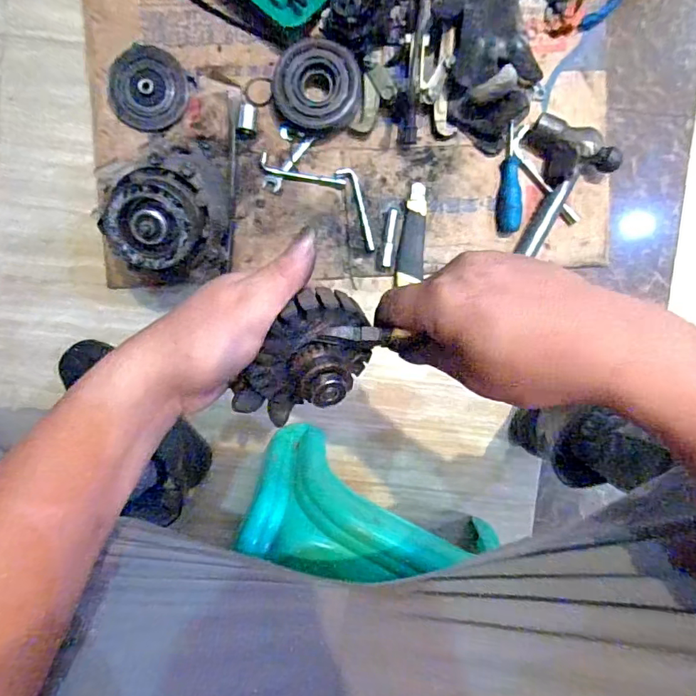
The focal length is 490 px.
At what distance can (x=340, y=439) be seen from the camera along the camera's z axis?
0.735 meters

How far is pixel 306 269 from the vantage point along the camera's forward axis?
272 mm

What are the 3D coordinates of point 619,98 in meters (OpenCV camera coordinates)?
(0.396, -0.365, 0.722)

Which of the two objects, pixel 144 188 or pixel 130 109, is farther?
pixel 130 109

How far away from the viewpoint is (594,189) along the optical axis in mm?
680

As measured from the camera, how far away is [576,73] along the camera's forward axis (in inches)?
26.81

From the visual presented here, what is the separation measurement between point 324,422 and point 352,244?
264 mm

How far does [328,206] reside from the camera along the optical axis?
2.262 ft

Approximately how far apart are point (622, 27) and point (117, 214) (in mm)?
729

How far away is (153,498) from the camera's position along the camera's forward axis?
0.582 meters

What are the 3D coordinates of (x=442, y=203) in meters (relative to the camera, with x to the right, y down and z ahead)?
(0.131, -0.201, 0.686)

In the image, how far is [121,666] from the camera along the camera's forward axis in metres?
0.298

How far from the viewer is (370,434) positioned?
0.726 m

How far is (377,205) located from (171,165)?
0.901 ft

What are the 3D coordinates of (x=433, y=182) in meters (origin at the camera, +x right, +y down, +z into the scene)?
(0.118, -0.228, 0.681)

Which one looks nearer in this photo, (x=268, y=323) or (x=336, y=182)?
(x=268, y=323)

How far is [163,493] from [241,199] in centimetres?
40.4

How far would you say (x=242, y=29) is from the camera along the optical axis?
67.1cm

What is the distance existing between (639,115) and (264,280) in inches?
28.35

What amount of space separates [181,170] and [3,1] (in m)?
0.476

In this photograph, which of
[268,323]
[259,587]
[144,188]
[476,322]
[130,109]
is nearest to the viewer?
[476,322]

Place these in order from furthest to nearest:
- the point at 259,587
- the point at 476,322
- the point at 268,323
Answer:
the point at 259,587, the point at 268,323, the point at 476,322
